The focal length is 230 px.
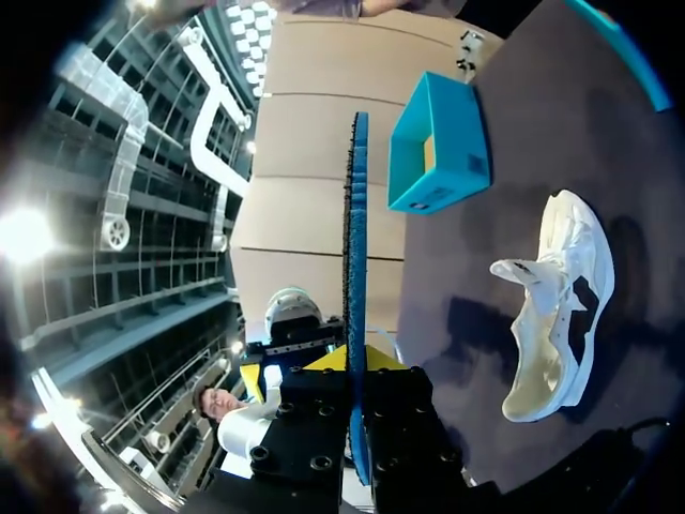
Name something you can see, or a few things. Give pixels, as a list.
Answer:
- insole [356, 246]

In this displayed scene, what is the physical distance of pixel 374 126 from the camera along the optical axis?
1.715 meters

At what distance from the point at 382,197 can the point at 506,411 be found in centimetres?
186.7

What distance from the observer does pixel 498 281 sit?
37.8 centimetres

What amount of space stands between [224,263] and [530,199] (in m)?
7.295

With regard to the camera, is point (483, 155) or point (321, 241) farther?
point (321, 241)

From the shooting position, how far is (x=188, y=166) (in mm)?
3796

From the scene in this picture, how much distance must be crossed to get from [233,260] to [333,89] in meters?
1.699

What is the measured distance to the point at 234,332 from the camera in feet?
21.233

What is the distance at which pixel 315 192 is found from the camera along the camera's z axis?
5.974 feet

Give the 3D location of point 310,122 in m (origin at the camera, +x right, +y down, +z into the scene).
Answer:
(-0.403, -1.224, 1.656)

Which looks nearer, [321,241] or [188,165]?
[321,241]

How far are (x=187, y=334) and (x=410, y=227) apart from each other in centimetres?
634.5

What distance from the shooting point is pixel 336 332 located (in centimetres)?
26.5

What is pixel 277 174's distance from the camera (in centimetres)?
182.7

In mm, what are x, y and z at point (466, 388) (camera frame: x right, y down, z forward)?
(251, 288, 419)

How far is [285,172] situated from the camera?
1.831 meters

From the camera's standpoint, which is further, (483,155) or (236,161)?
(236,161)
